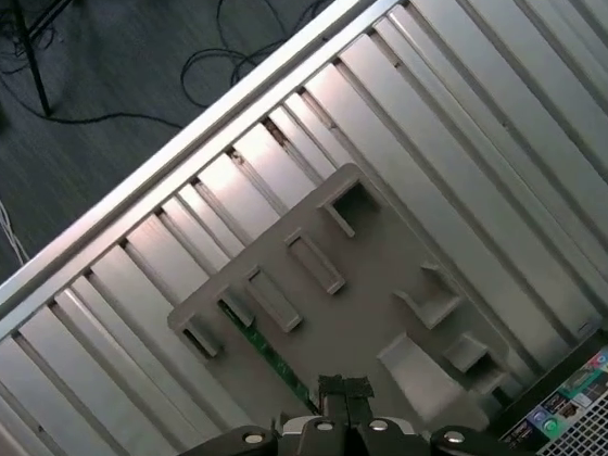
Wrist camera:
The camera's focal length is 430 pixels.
Input: How far back from the lens is the surface at (137, 358)? Use mm.
Output: 368 millimetres
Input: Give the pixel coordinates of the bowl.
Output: Can't see any bowl
Input: The surface at (26, 131) is how far from the camera? Use mm.
Output: 1197 millimetres
Input: Guess how far the grey fixture plate at (351, 291) is from the lens. Use mm.
Output: 360 millimetres
